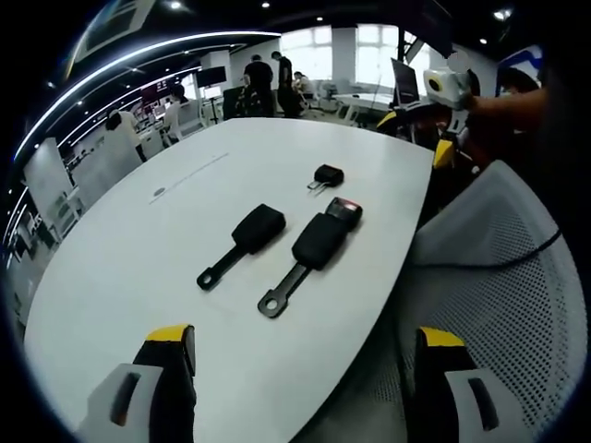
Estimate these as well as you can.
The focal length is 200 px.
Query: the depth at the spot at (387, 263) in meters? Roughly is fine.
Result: ~0.25 metres
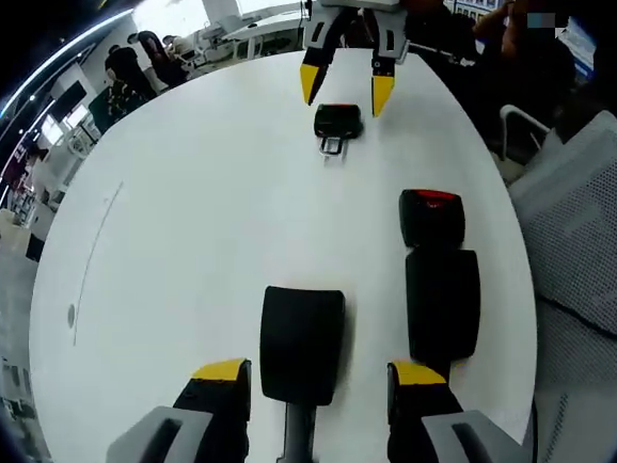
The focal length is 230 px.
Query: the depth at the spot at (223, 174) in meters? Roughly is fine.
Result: ~0.24 metres
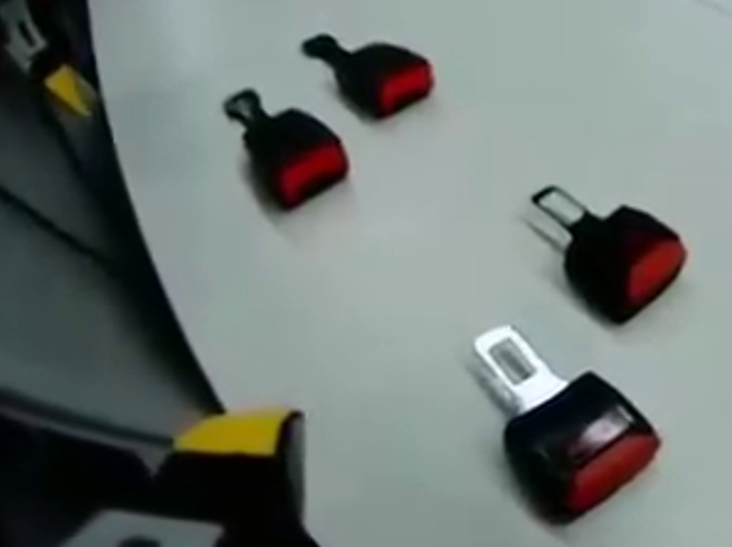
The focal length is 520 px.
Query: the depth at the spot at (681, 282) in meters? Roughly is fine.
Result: ~0.24 metres
